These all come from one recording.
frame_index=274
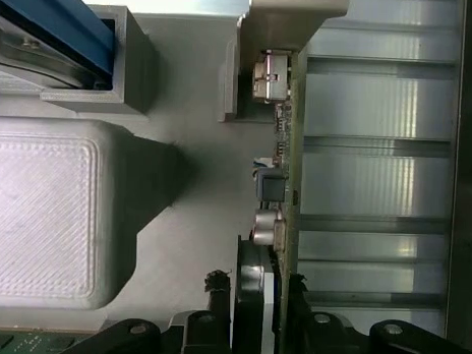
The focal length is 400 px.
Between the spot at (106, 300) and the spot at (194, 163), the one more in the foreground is the spot at (106, 300).
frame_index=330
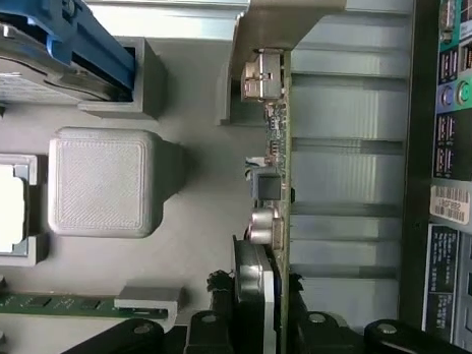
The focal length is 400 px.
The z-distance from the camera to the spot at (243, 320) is 126 mm.
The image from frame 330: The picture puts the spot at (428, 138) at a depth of 234 mm.
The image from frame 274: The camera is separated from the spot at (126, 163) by 64 mm.
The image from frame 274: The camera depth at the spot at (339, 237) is 206 mm.
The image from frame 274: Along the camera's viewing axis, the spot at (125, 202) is 63 mm out.
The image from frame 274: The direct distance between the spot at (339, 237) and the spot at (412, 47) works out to 102 mm.
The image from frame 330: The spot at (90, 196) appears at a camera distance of 103 mm.
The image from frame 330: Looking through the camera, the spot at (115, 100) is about 204 mm away.
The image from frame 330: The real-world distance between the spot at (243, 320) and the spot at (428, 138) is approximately 168 mm.
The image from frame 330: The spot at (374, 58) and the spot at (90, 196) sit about 203 mm from each other.
